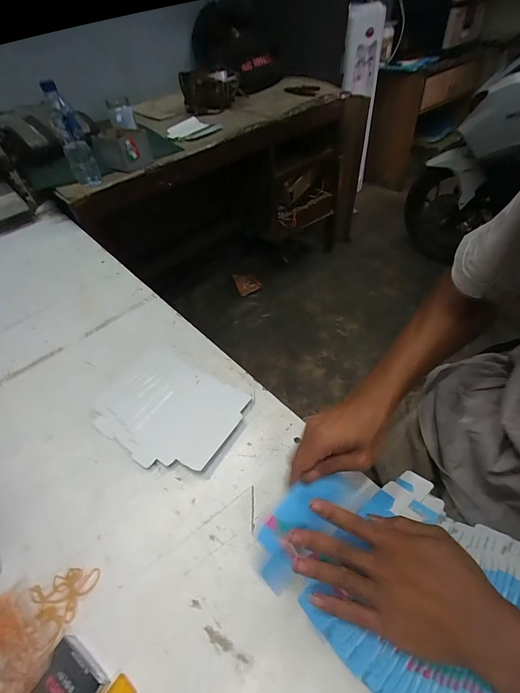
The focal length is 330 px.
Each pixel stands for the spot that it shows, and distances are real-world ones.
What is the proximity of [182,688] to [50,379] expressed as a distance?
467 mm

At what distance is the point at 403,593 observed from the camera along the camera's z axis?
273 millimetres

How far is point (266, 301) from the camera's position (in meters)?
1.615

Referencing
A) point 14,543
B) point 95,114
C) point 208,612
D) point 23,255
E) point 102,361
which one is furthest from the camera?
point 95,114

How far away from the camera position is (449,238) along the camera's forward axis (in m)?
1.458

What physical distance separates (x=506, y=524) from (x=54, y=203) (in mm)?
1234

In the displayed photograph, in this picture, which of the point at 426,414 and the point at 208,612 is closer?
the point at 208,612

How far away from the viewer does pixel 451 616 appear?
0.843 ft

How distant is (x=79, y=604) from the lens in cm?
35.2

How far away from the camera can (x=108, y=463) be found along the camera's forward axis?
45.3 centimetres

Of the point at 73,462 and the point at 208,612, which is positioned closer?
the point at 208,612

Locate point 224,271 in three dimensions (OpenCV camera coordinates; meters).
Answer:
(-0.178, -0.376, 1.625)

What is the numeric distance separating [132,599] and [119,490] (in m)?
0.123

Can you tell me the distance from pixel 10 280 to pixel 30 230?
0.668ft

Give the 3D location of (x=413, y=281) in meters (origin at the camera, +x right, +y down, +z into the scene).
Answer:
(0.830, -0.355, 1.767)

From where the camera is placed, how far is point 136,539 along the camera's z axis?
1.282 ft

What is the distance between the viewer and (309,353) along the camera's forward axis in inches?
55.66

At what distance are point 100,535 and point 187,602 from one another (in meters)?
0.134

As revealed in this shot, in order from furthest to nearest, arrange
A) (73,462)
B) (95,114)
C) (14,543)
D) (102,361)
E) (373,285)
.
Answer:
(373,285) > (95,114) > (102,361) > (73,462) > (14,543)

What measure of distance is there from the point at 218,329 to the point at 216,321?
4.9 cm

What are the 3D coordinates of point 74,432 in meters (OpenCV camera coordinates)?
(-0.279, 0.129, 0.489)

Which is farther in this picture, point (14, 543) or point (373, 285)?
point (373, 285)

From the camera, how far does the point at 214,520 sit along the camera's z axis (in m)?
0.396
